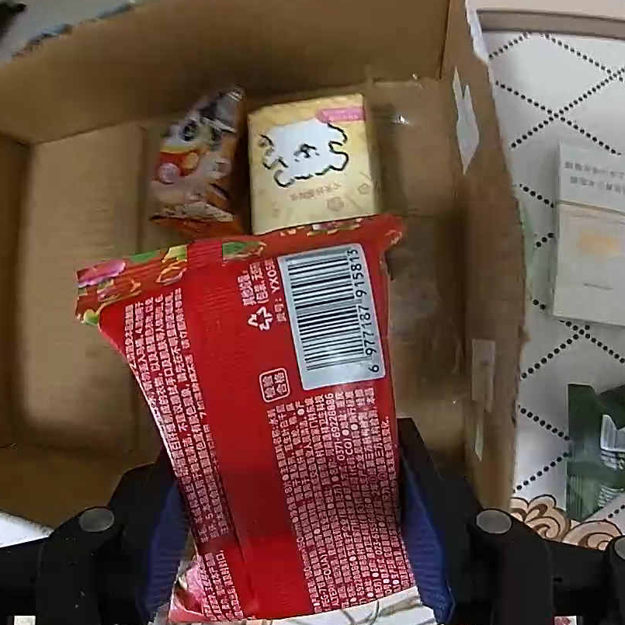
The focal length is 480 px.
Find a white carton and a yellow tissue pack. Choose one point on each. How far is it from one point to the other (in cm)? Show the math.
White carton: pixel (595, 245), depth: about 23.2 cm
Yellow tissue pack: pixel (313, 167), depth: about 22.6 cm
Gap across the image: about 16.6 cm
Depth gap = 23.2 - 22.6 = 0.6 cm
Total distance = sqrt(gap across the image^2 + depth gap^2) = sqrt(16.6^2 + 0.6^2) = 16.6 cm
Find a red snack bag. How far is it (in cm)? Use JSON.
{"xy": [289, 398], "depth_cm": 9.8}
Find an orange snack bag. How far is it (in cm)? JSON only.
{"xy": [199, 167], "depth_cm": 24.9}
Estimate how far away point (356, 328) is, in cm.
9.8
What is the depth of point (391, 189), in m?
0.27
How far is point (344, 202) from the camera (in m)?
0.22
